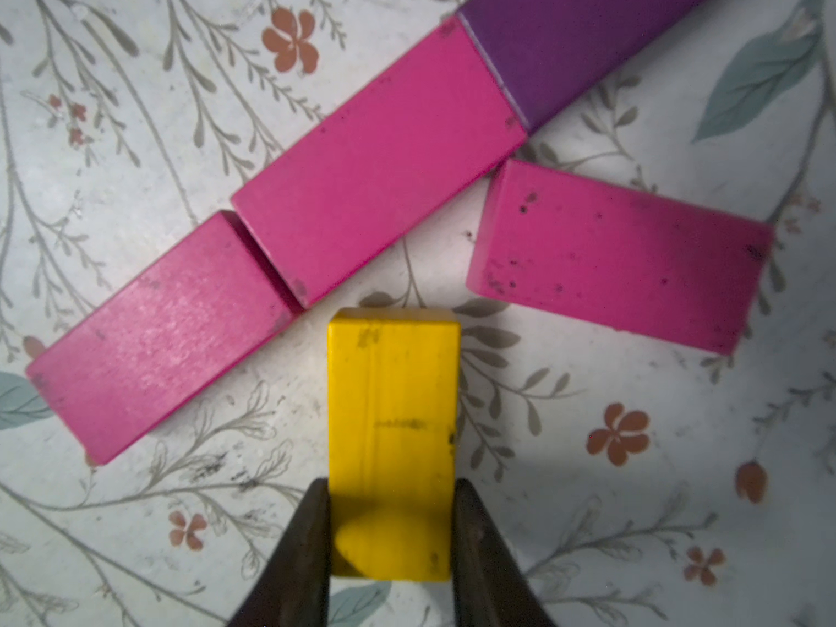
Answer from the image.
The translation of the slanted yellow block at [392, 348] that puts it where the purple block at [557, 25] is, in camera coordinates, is 3.4 centimeters to the right, 6.3 centimeters up and 0.6 centimeters back.
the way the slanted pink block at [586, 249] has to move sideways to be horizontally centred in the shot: left.
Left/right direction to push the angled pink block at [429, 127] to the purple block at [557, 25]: right.
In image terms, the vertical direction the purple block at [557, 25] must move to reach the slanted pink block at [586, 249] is down.
